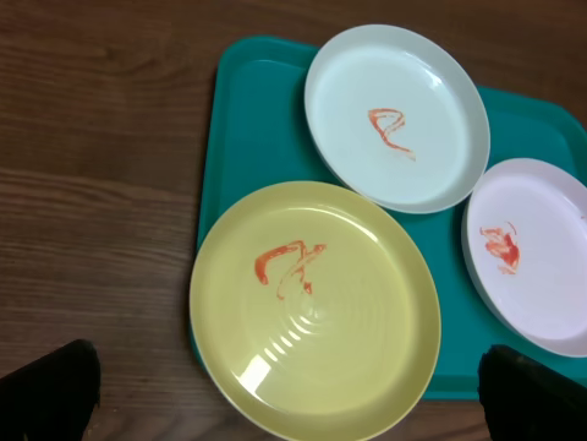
The depth of pixel x=431, y=259 is 34.8 cm.
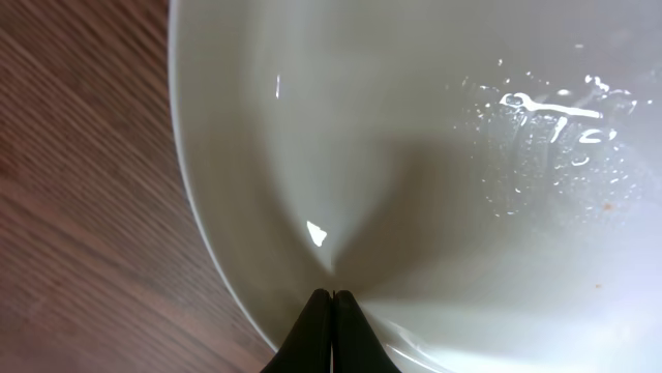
The depth of pixel x=493, y=188 is 8.9 cm.
